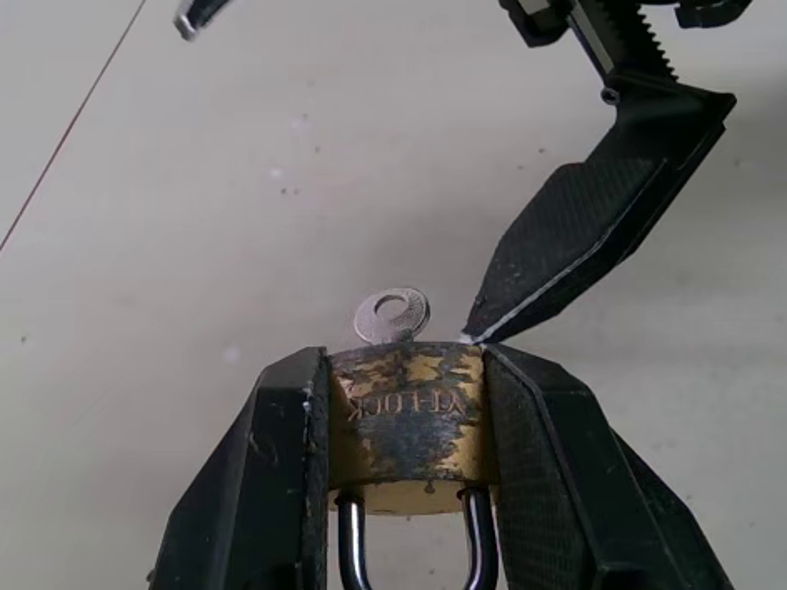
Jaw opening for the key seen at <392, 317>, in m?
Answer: 0.013 m.
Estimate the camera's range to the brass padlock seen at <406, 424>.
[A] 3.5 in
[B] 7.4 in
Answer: A
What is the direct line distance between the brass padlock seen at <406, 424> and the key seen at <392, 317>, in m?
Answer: 0.023 m.
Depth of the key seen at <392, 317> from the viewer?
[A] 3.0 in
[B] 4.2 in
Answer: B
